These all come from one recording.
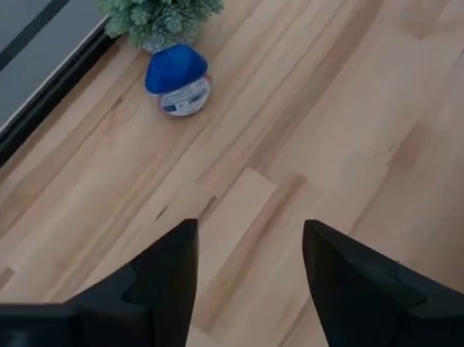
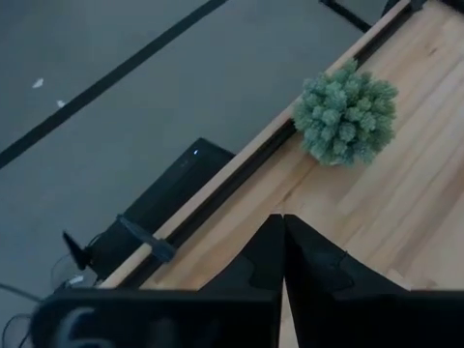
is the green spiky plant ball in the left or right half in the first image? left
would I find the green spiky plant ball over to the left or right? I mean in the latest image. right
